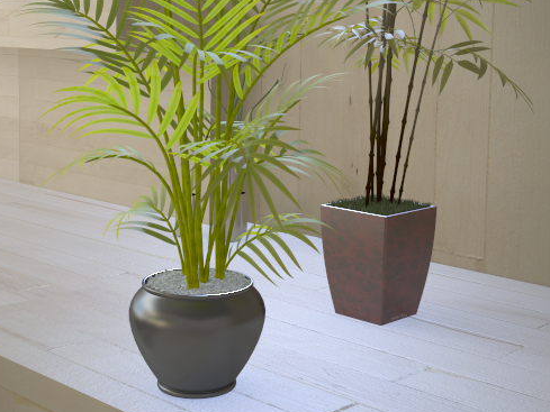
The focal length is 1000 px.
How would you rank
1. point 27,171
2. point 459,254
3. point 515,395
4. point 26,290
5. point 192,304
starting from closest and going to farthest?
point 192,304, point 515,395, point 26,290, point 459,254, point 27,171

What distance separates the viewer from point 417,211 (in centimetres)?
235

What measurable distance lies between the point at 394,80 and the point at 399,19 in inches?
7.3

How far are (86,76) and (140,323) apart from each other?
86.9 inches

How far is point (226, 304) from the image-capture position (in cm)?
182

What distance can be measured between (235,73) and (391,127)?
133 centimetres

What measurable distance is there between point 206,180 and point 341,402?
1.66m

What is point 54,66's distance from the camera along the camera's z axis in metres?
4.01

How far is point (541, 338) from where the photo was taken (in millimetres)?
2276

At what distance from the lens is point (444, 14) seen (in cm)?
252

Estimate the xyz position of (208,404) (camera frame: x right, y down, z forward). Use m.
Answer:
(-0.12, 0.36, 1.86)

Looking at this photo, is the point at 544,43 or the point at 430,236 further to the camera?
the point at 544,43

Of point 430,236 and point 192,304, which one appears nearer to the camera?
point 192,304

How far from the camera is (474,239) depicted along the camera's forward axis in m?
2.87

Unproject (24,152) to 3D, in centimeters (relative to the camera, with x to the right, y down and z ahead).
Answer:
(-106, -23, 423)

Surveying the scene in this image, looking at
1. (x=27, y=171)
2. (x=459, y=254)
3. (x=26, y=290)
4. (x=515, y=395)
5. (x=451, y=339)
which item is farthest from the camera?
(x=27, y=171)

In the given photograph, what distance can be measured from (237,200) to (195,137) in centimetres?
19

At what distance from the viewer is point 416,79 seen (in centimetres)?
294

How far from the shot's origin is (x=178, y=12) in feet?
5.58

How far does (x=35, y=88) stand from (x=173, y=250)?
1403 mm

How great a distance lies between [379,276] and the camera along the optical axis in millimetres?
2310

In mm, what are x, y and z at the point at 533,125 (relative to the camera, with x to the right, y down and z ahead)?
(703, -220, 2686)

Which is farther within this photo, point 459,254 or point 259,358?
point 459,254
